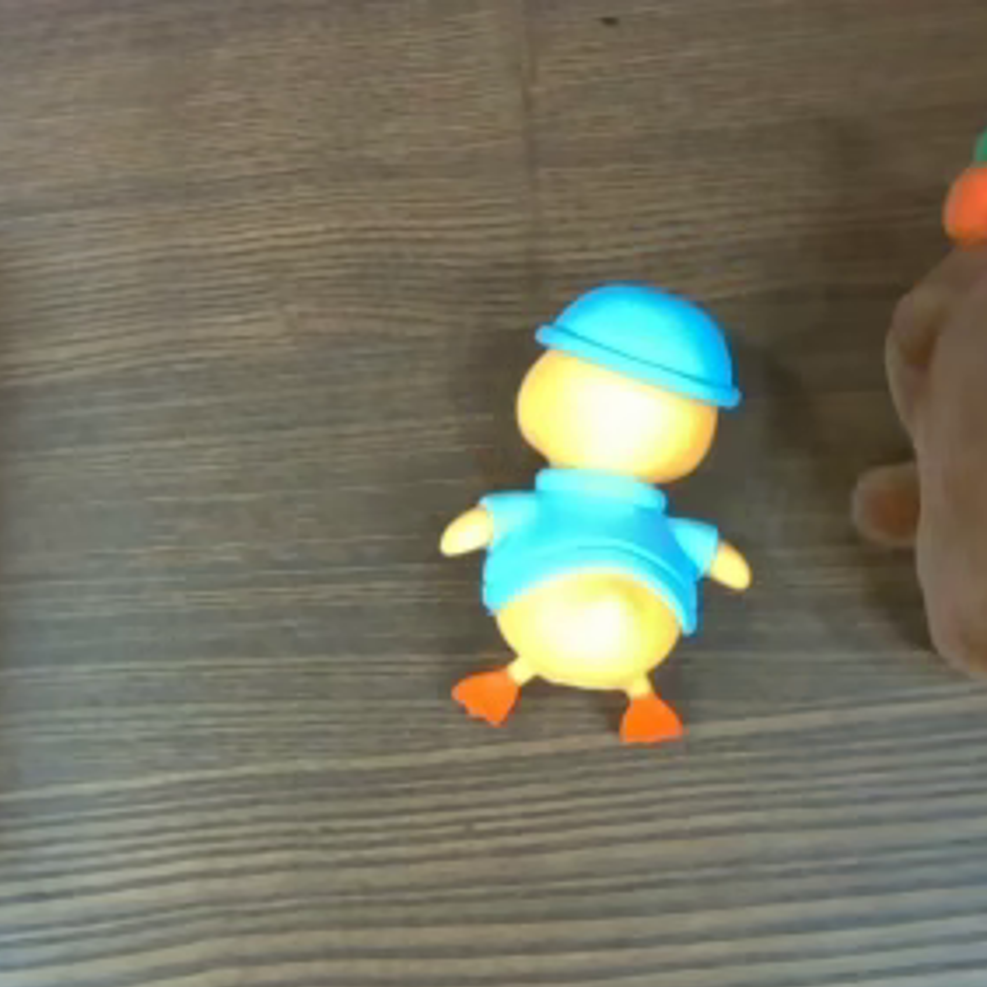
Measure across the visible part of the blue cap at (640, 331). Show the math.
Real span ≈ 4.3 cm
Endpoints: (570, 306), (730, 365)
Span in the image = √((730 - 570)² + (365 - 306)²) = 171 px
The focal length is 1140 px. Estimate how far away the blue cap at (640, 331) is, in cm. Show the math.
Depth = focal length × real span / span in the image = 1140 × 4.3 / 171 = 28.7 cm
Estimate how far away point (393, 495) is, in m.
0.33
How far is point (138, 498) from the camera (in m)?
0.33
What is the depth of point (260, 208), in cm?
33.4
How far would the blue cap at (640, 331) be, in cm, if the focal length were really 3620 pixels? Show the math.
Depth = focal length × real span / span in the image = 3620 × 4.3 / 171 = 91.0 cm
